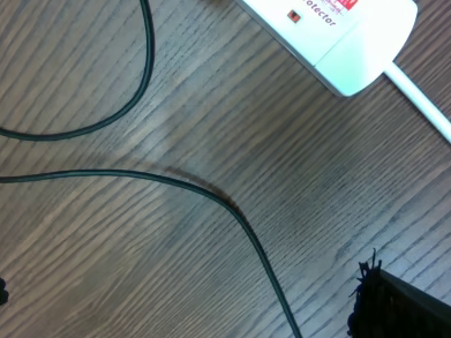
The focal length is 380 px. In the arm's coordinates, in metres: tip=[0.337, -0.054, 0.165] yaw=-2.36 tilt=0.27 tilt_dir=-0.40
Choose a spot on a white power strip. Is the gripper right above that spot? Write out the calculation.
White power strip: at (305, 2)
Where the gripper would land: (208, 156)
Error right in the picture ≈ 0.057 m
Error up in the picture ≈ 0.097 m
Picture right, in the arm's axes = (cos(yaw), sin(yaw)) = (cos(-2.36), sin(-2.36)) = (-0.710, -0.704)
Picture up, in the arm's axes = (-sin(yaw), cos(yaw)) = (0.704, -0.710)
Move = error right × picture right + error up × picture up = 0.057 × (-0.710, -0.704) + 0.097 × (0.704, -0.710) = (0.028, -0.109) m
New position = tip + move = (0.337, -0.054) + (0.028, -0.109) = (0.365, -0.163) m
Length of the move = √(0.028² + (-0.109)²) = 0.113 m
Lined up (within 0.02 m)? 0.113 ≥ 0.02, so no
